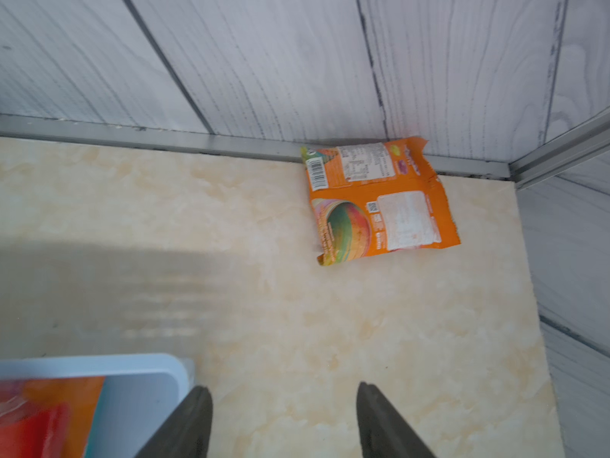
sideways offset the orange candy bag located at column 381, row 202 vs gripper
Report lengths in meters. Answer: 0.104m to the right
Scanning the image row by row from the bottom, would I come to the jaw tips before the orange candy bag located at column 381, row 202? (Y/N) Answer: Y
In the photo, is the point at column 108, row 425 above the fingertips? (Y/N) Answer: N
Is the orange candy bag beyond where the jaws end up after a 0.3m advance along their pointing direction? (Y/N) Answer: N
